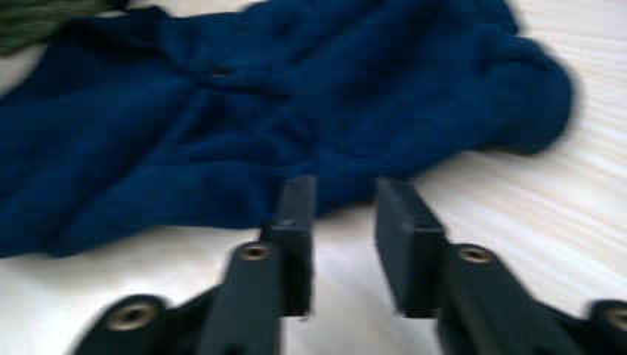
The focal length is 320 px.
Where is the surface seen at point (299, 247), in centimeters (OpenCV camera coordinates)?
(-0.3, 1.6, 7.5)

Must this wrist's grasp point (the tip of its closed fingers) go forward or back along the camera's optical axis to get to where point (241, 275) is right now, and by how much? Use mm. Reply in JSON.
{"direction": "back", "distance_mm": 48}

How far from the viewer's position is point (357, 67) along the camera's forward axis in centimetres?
17.9

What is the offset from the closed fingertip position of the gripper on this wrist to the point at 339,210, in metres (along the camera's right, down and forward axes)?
(0.003, 0.006, 0.035)

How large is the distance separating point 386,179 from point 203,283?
91 mm

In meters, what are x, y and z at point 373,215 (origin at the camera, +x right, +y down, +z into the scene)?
(0.028, 0.016, 0.145)

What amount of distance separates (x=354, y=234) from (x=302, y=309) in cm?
6.9

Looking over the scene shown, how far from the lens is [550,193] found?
14.6cm

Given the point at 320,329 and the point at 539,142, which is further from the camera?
the point at 539,142

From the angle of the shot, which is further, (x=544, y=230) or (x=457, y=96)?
(x=457, y=96)

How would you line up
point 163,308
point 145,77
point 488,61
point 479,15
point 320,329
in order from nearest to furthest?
point 163,308
point 320,329
point 488,61
point 479,15
point 145,77

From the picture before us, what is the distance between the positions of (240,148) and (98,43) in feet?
0.519

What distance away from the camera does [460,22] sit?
0.595ft

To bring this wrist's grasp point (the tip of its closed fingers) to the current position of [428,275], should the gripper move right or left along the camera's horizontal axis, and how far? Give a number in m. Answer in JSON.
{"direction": "right", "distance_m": 0.018}

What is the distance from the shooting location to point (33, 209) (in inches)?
5.37

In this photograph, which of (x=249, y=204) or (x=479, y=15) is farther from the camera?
(x=479, y=15)

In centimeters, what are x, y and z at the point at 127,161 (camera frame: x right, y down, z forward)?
(-9.8, -0.9, 17.0)

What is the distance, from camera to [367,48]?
0.585 ft

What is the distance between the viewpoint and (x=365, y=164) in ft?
0.479

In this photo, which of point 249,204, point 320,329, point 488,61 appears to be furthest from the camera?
point 488,61

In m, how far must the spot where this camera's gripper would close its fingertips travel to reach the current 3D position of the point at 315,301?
0.046

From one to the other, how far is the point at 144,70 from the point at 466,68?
0.209 meters

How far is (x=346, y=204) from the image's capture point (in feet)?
0.486

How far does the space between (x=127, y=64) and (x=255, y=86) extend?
4.31 inches

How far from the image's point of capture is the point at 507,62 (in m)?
0.163

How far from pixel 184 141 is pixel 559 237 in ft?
0.610

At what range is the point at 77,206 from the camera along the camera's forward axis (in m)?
0.150
